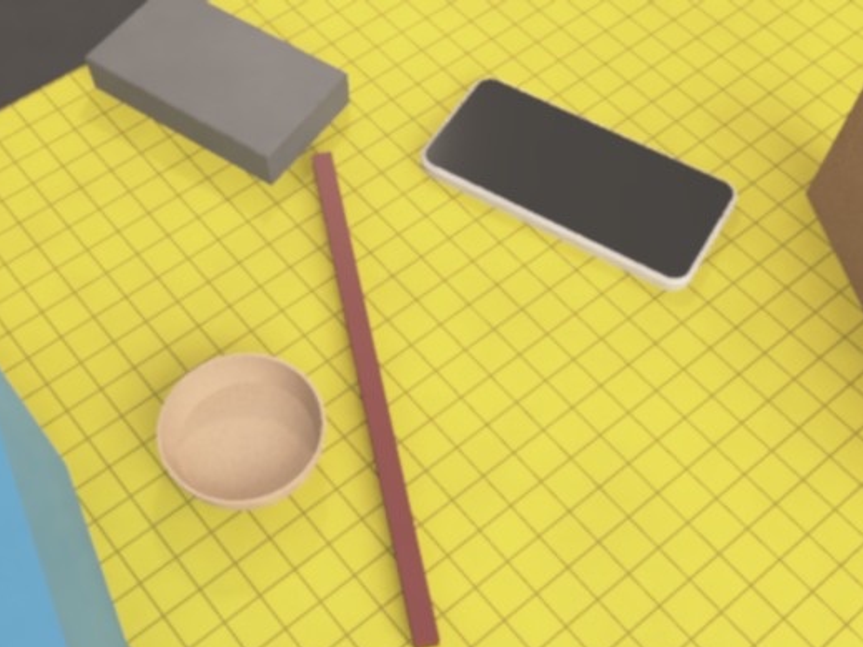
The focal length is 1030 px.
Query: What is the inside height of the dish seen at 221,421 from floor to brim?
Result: ~0.016 m.
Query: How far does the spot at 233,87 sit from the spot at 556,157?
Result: ~0.163 m.
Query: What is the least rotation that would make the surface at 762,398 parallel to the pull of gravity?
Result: ~90 degrees.
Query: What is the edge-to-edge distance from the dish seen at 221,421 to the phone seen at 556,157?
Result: ~0.133 m.
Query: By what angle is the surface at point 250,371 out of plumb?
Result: ~16 degrees.
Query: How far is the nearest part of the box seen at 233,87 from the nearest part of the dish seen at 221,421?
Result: ~0.107 m.
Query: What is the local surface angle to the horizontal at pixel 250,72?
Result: ~0 degrees.
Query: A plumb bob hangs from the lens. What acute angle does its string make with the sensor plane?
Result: ~58 degrees.
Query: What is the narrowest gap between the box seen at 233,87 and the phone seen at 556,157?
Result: ~0.051 m.
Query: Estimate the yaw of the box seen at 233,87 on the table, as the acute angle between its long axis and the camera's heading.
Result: ~59 degrees.
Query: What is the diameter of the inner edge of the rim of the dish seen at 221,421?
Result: ~0.066 m.
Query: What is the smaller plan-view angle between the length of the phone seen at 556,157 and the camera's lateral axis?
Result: ~31 degrees.
